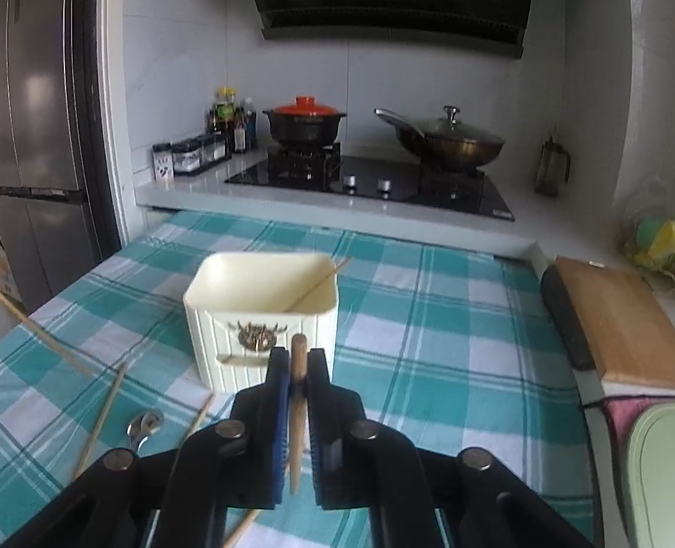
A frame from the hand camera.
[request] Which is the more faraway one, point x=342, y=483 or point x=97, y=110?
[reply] point x=97, y=110
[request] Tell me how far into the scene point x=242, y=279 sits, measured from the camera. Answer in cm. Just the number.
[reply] 45.3
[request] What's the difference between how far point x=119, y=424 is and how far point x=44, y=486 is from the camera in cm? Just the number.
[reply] 10.1
